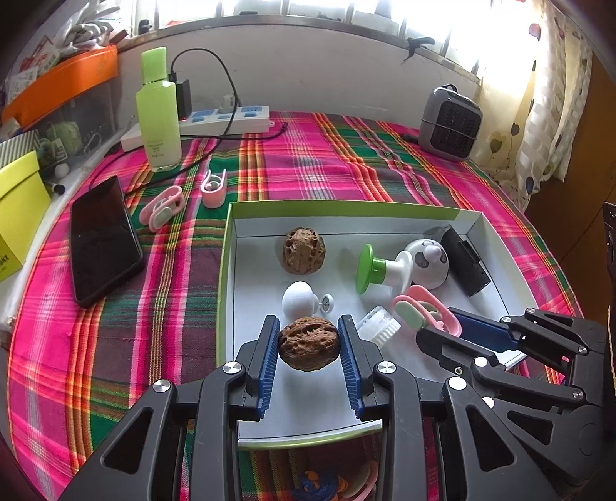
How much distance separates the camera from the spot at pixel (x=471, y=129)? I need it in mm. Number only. 299
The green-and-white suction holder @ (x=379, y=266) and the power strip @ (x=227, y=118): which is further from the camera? power strip
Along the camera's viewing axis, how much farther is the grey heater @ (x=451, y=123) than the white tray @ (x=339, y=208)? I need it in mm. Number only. 133
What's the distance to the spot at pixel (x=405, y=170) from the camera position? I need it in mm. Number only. 291
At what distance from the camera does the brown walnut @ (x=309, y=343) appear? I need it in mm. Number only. 101
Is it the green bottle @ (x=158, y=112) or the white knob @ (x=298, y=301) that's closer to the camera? white knob
